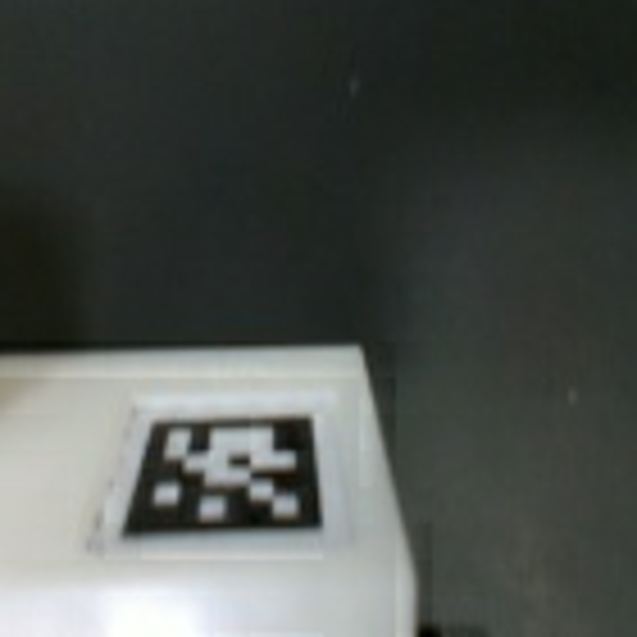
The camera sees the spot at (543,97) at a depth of 0.101 m.
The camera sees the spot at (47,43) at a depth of 0.096 m.
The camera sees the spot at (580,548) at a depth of 0.113 m.
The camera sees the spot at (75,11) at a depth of 0.096 m.
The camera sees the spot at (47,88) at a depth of 0.097 m.
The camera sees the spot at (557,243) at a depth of 0.105 m.
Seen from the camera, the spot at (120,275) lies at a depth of 0.102 m.
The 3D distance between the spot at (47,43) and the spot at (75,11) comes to 0.005 m.
